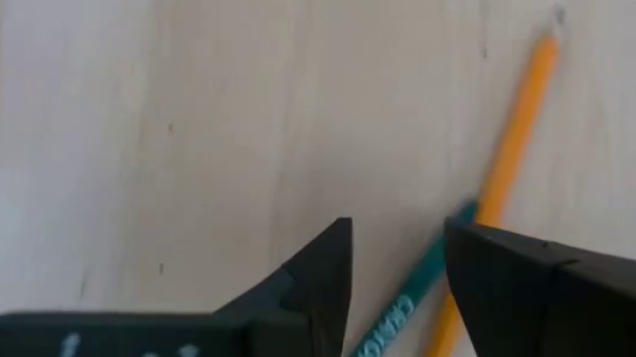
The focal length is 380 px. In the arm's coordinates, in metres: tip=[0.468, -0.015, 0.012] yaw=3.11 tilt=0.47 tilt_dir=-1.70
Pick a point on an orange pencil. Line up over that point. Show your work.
Orange pencil: pixel (500, 178)
Spot straight below the gripper: (389, 235)
Offset right in the image ~ 0.037 m
Offset up in the image ~ 0.018 m
Image right, in the arm's axes = (cos(yaw), sin(yaw)) = (cos(3.11), sin(3.11)) = (-1.000, 0.032)
Image up, in the arm's axes = (-sin(yaw), cos(yaw)) = (-0.032, -1.000)
Move = offset right * image right + offset up * image up = 0.037 * (-1.000, 0.032) + 0.018 * (-0.032, -1.000) = (-0.038, -0.017) m
Target = tip + move = (0.468, -0.015) + (-0.038, -0.017) = (0.430, -0.032) m
Length of the move = sqrt((-0.038)**2 + (-0.017)**2) = 0.042 m
Lined up already (within 0.02 m)? 0.042 >= 0.02, so no
